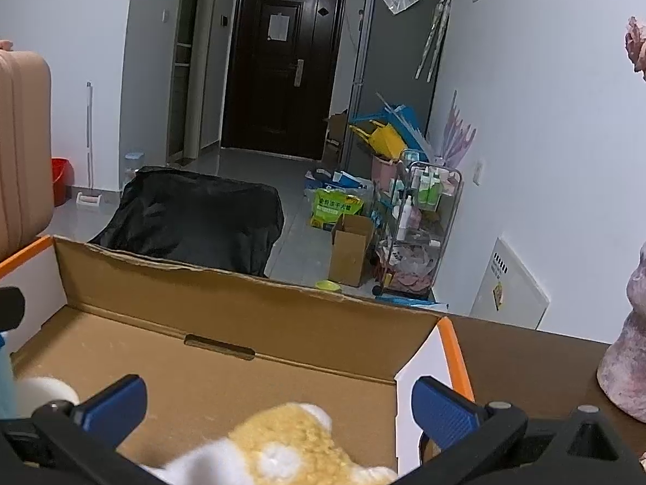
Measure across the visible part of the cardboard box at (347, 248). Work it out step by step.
Actual size ≈ 17.0 cm
Endpoints: (332, 245), (366, 253)
Size in pixels = √((366 - 332)² + (253 - 245)²) = 35 px
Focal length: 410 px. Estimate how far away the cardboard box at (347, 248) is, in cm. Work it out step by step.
Distance = focal length · actual size / size in pixels = 410 · 17.0 / 35 = 199.1 cm
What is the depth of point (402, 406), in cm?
27.5
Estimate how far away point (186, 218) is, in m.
1.158
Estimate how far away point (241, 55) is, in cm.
408.9
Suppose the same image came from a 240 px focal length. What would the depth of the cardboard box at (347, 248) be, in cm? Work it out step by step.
Distance = focal length · actual size / size in pixels = 240 · 17.0 / 35 = 116.6 cm
